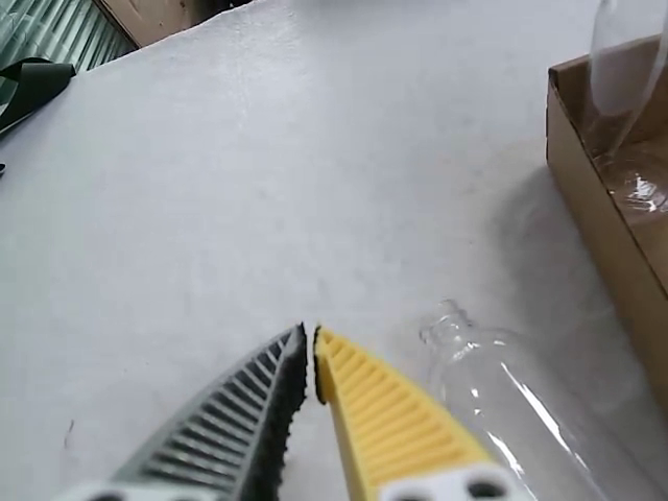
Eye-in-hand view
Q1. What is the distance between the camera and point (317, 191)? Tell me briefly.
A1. The photo places point (317, 191) at a depth of 10.6 inches.

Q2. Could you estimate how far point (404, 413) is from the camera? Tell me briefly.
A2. The range from the camera to point (404, 413) is 4.0 inches.

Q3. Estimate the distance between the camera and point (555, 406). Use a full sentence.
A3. Relative to the camera, point (555, 406) sits at a depth of 6.5 inches.

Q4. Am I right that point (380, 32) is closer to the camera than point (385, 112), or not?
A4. no

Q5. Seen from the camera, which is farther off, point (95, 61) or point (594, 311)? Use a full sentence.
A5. Depth comparison of point (95, 61) and point (594, 311): the farther is point (95, 61).

